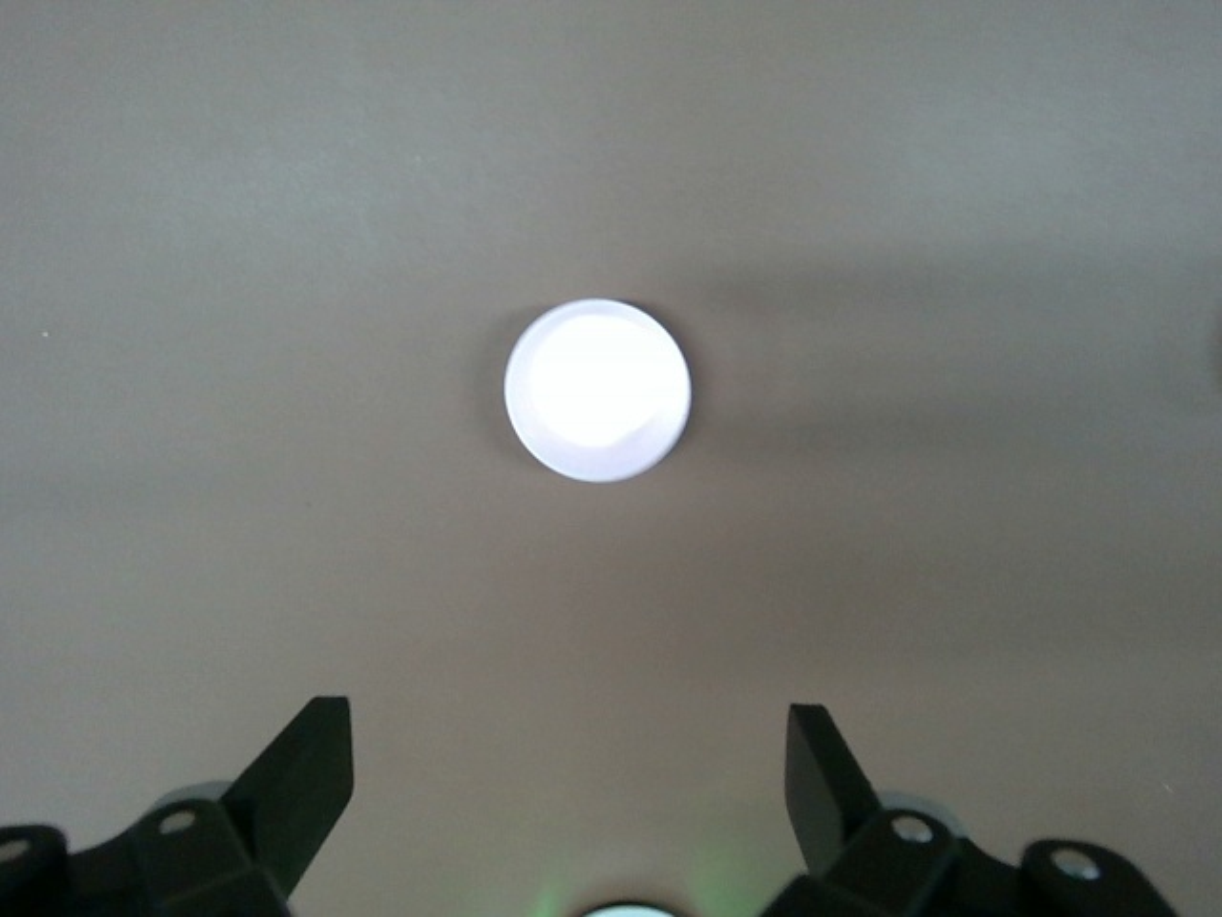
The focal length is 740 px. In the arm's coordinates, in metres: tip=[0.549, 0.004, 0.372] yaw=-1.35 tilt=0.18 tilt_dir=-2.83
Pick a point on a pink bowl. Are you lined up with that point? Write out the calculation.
Pink bowl: pixel (598, 388)
Spot straight below the gripper: (591, 416)
Error right in the image ≈ 0.005 m
Error up in the image ≈ 0.019 m
Image right, in the arm's axes = (cos(yaw), sin(yaw)) = (cos(-1.35), sin(-1.35)) = (0.219, -0.976)
Image up, in the arm's axes = (-sin(yaw), cos(yaw)) = (0.976, 0.219)
Move = error right × image right + error up × image up = 0.005 × (0.219, -0.976) + 0.019 × (0.976, 0.219) = (0.020, -0.001) m
New position = tip + move = (0.549, 0.004) + (0.020, -0.001) = (0.569, 0.003) m
Distance to move = √(0.020² + (-0.001)²) = 0.02002 m
Lined up (within 0.02 m)? 0.02002 ≥ 0.02, so no
